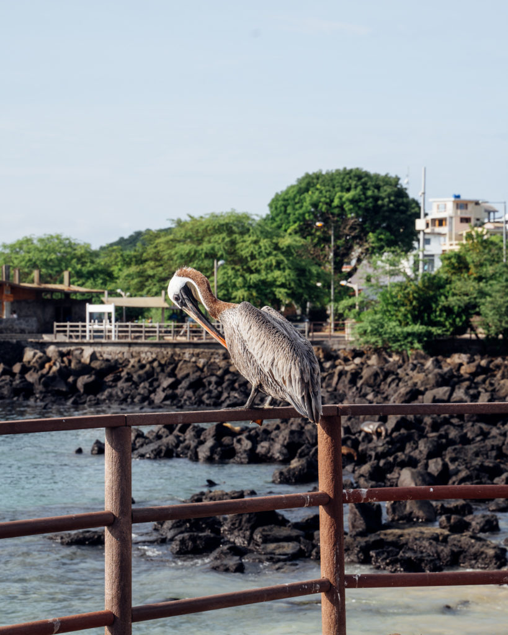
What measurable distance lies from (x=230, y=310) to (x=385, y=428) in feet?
53.2

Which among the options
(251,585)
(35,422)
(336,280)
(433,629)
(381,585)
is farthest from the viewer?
(336,280)

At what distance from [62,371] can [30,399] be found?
2408mm

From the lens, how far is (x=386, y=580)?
143 inches

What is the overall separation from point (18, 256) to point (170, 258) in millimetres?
22781

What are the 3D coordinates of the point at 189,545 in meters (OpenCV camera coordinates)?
(-0.97, 3.41, 11.43)

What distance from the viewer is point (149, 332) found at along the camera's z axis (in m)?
44.1

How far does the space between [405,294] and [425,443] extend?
20.2 meters

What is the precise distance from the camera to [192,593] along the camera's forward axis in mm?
9695

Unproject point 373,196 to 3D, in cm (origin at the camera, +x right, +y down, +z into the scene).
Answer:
(957, -969, 6134)

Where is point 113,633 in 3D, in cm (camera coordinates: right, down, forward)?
(-57, 129, 311)

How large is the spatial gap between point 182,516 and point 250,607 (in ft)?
19.6

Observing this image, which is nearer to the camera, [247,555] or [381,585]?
[381,585]

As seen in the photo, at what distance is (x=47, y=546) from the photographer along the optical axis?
1224 cm

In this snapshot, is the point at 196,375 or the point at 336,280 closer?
the point at 196,375

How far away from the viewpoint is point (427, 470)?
639 inches

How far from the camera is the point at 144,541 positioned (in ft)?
40.0

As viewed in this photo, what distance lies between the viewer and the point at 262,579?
398 inches

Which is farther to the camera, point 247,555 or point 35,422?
point 247,555

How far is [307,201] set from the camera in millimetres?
60750

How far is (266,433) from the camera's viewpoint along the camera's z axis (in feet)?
71.5

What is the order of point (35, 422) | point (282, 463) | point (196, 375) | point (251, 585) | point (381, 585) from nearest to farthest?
point (35, 422) < point (381, 585) < point (251, 585) < point (282, 463) < point (196, 375)

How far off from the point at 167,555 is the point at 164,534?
3.27ft
